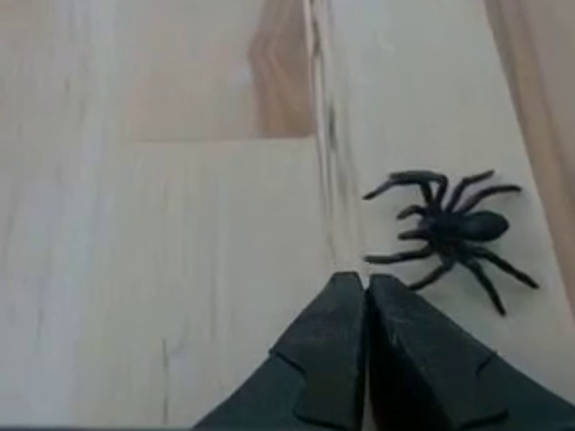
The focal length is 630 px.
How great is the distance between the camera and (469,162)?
123 mm

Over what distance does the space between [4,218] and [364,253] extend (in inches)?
2.58

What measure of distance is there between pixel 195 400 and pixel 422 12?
98 mm

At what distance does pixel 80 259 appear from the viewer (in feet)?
0.37

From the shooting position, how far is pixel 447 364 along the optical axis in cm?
7.2

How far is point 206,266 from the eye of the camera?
4.41 inches

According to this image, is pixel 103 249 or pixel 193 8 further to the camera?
pixel 193 8

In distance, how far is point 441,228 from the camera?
0.380ft

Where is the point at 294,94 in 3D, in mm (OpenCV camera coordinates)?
(1, -25, 130)

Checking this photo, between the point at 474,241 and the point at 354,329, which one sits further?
the point at 474,241

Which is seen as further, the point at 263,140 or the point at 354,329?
the point at 263,140

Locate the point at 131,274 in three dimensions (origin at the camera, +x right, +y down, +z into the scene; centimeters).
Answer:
(-2.7, 1.0, 11.1)

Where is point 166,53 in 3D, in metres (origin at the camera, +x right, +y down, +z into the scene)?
(-0.026, -0.035, 0.136)

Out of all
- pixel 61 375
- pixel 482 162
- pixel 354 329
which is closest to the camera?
pixel 354 329

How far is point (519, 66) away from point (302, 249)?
0.216ft

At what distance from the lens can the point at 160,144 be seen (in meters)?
0.12

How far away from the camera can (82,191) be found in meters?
0.12

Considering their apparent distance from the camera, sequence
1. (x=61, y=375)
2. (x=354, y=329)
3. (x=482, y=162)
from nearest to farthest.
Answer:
(x=354, y=329) < (x=61, y=375) < (x=482, y=162)

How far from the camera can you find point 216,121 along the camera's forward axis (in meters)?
0.13

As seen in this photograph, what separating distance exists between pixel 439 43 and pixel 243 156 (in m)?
0.05

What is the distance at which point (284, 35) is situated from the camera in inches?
5.43

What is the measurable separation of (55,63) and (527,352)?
11.0 cm

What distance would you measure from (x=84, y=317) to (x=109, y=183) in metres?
0.03
